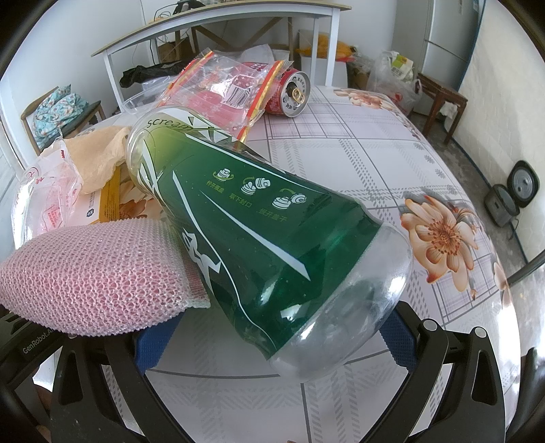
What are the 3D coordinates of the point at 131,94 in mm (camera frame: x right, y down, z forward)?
(-922, -836, 915)

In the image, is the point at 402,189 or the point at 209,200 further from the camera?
the point at 402,189

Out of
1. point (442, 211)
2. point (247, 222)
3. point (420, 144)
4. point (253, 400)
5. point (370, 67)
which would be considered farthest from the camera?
point (370, 67)

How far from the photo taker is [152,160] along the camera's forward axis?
0.089 m

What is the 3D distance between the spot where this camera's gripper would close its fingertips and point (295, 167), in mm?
100

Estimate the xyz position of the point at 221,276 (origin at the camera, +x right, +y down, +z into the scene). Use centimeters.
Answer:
(-1.6, 1.5, 6.0)

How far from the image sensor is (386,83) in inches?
45.89

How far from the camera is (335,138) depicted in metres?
0.206

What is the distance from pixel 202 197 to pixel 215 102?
7.09 inches

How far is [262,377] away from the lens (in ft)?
0.287

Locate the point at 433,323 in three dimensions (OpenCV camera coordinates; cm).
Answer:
(6.3, 3.9, 6.0)

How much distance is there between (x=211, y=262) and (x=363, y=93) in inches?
14.67

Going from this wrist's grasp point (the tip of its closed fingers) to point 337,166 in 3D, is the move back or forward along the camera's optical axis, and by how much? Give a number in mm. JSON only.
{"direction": "forward", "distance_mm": 49}

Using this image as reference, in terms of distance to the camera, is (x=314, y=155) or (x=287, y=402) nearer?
(x=287, y=402)

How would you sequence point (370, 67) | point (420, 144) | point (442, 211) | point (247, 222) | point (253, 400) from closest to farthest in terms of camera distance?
point (247, 222), point (253, 400), point (442, 211), point (420, 144), point (370, 67)

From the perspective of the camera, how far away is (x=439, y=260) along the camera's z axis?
12.3 centimetres

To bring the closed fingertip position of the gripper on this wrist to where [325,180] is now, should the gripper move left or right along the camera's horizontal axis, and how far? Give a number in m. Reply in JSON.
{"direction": "right", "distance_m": 0.040}

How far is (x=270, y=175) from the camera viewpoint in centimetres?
6.5

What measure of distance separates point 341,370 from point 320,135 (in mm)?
211

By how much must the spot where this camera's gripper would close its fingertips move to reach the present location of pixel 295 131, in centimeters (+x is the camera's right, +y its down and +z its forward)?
(2.0, -13.8, 8.3)

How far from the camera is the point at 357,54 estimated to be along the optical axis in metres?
1.191

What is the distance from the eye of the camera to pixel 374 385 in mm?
81

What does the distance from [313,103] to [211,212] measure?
0.262 meters

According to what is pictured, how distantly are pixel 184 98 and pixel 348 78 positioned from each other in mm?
1622

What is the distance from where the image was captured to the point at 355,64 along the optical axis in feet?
3.980

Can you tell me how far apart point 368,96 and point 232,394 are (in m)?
0.414

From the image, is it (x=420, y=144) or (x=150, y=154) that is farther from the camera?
(x=420, y=144)
